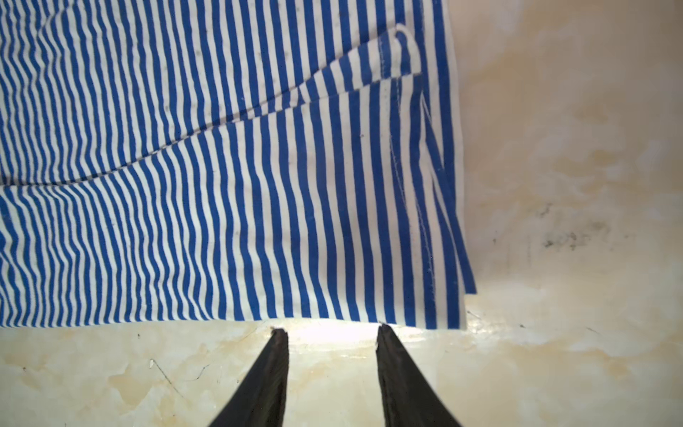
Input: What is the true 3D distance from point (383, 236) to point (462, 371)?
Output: About 0.079 metres.
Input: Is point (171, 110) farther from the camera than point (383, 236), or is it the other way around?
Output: Point (171, 110).
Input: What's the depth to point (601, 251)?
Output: About 0.109 metres.
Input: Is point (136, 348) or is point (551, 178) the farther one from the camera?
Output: Point (136, 348).
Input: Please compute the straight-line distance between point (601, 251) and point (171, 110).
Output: About 0.241 metres.
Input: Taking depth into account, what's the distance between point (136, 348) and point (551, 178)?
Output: About 0.277 metres.
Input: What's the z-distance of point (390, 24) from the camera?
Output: About 0.119 metres.
